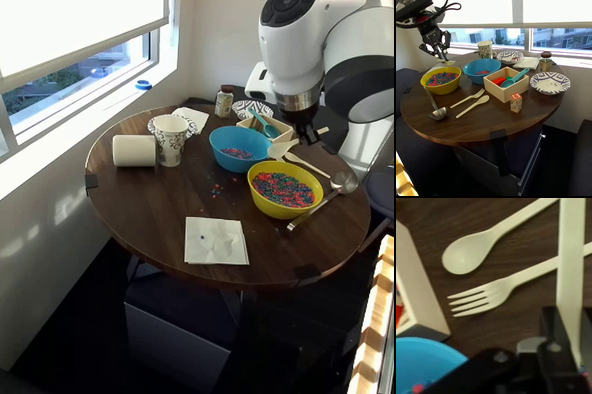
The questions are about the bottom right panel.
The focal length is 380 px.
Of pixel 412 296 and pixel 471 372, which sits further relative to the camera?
pixel 412 296

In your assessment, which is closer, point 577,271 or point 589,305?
point 577,271

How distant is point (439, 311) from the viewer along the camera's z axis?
0.357m

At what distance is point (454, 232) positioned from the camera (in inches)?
14.97

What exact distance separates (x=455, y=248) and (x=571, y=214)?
21.3cm

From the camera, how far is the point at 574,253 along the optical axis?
0.163 metres

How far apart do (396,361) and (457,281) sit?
96mm

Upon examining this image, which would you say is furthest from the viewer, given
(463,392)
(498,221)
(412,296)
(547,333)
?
(498,221)

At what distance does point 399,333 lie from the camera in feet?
0.979

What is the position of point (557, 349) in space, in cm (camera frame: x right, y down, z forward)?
(2.1, 1.8, 12.6)

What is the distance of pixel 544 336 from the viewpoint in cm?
14.6

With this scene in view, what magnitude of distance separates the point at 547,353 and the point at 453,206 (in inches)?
11.55

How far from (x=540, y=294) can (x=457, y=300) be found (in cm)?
8.0

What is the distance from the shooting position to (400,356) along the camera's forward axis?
0.309m

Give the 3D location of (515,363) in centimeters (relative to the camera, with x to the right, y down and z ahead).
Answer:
(0.7, 2.2, 12.0)

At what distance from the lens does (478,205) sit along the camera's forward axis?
0.379 metres

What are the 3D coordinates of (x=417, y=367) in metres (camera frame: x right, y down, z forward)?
(-0.065, 0.061, 0.323)

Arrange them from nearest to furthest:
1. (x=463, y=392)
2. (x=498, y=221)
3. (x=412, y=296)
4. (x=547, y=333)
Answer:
(x=463, y=392)
(x=547, y=333)
(x=412, y=296)
(x=498, y=221)

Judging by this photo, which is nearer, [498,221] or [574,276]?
[574,276]

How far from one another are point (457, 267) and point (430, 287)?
0.034 meters

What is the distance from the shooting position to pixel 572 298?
0.163 metres

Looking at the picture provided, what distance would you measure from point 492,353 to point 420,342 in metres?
0.175
